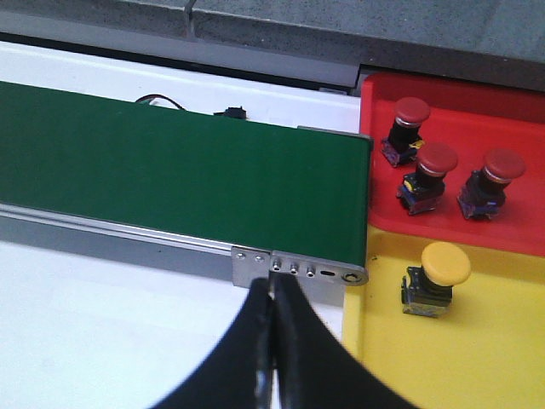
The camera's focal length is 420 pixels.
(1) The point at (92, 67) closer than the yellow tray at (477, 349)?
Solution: No.
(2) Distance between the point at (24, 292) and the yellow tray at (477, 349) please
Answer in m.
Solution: 0.407
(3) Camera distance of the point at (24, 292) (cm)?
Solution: 38.6
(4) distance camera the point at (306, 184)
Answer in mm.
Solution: 389
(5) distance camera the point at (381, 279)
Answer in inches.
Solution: 16.0
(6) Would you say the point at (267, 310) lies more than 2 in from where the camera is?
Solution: Yes.
